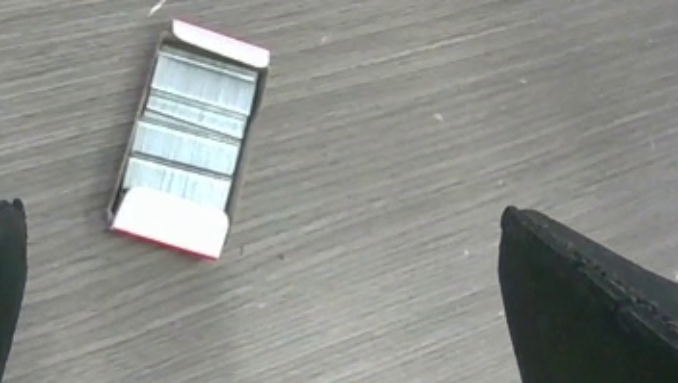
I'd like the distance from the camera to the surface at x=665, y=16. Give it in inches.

15.2 inches

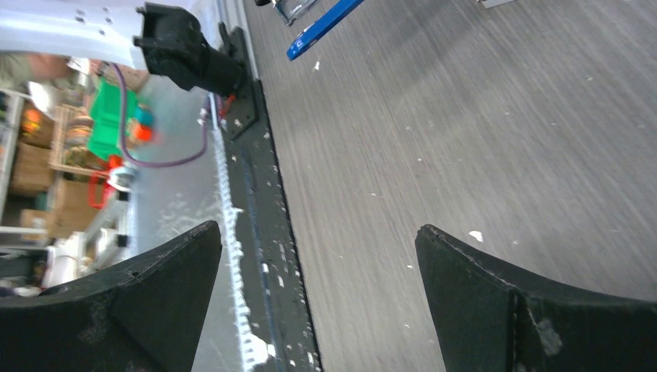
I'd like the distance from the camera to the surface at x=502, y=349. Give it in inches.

3.1 inches

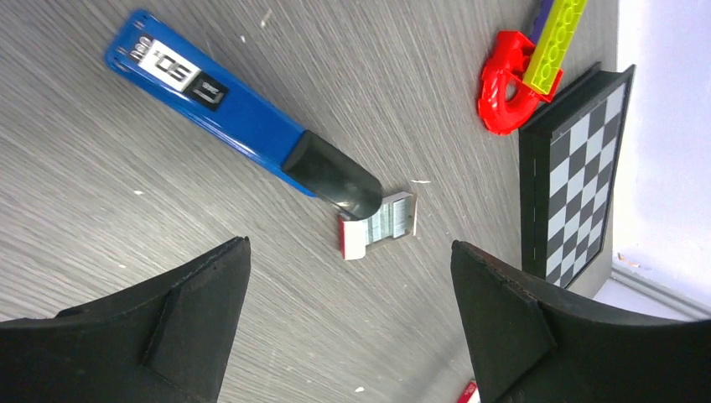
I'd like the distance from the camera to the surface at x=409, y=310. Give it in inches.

15.5 inches

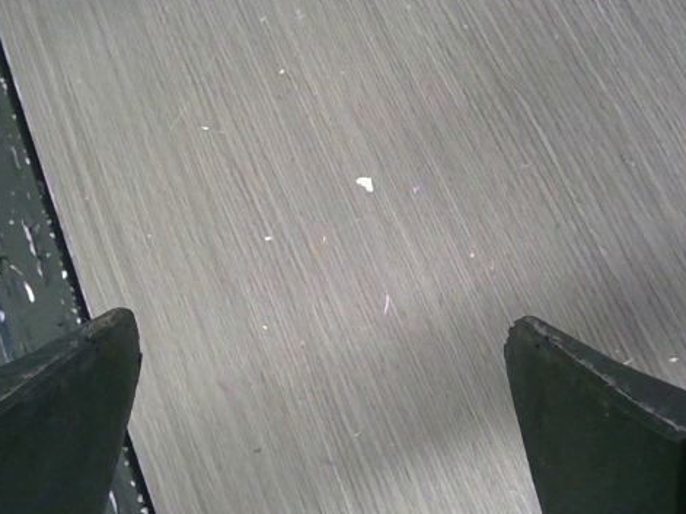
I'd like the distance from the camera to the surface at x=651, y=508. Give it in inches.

3.3 inches

